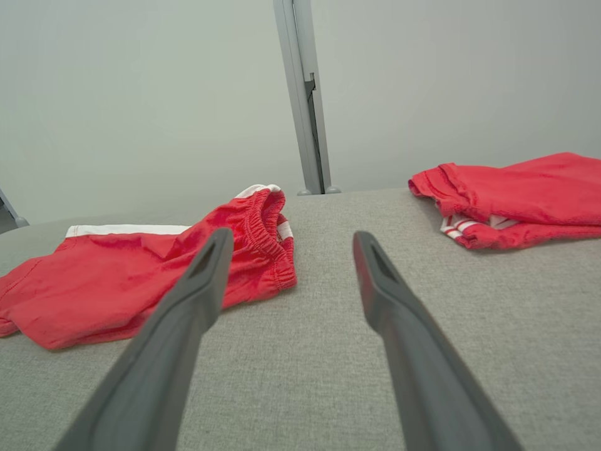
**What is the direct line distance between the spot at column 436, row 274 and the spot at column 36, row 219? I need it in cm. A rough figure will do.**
About 121 centimetres

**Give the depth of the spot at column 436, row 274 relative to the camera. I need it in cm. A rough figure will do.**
About 26 centimetres

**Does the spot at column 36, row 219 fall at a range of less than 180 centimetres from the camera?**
Yep

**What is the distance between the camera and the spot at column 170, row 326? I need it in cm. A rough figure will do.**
About 7 centimetres

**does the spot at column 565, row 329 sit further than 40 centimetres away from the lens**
Nope

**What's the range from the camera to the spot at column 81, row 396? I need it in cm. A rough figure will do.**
About 21 centimetres

